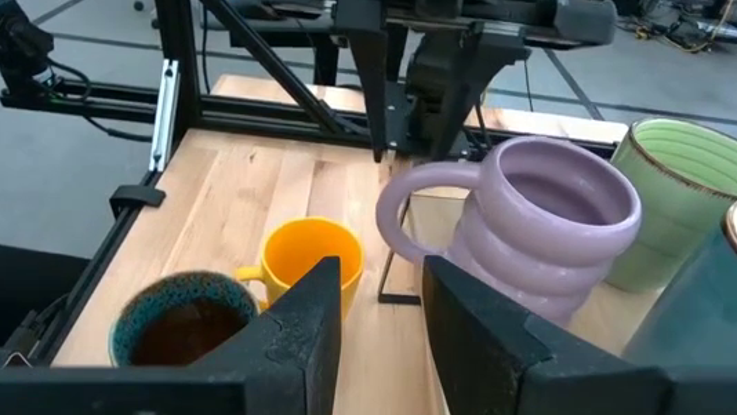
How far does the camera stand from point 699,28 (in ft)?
12.159

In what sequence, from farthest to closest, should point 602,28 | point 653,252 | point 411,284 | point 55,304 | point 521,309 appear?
point 411,284 > point 55,304 > point 653,252 > point 602,28 > point 521,309

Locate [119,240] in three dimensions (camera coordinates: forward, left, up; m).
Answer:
(0.482, 0.277, -0.037)

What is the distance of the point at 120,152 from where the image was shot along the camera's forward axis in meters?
1.834

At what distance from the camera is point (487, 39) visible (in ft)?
0.768

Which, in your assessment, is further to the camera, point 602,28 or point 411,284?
point 411,284

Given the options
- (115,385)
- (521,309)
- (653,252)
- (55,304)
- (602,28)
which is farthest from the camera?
(55,304)

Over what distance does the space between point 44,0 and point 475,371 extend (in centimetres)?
387.7

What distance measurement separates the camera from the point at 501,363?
0.067 meters

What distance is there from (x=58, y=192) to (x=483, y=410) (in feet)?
6.373

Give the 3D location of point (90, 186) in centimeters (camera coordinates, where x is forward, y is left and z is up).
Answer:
(165.4, 106.7, 7.9)

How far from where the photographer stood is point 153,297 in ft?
1.058

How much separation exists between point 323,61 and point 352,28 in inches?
49.24

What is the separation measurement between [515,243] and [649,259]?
12.9 centimetres

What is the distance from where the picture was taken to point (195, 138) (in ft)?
2.103

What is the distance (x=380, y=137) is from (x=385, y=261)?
27.8 cm

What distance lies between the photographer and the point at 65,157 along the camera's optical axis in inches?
69.36

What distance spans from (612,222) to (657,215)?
0.170ft

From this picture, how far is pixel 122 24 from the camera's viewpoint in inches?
110.90

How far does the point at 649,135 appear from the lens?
1.029ft

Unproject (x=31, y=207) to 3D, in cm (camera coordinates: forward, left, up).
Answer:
(153.6, 121.4, -0.1)

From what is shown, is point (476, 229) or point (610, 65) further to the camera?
point (610, 65)

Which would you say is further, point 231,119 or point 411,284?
point 231,119
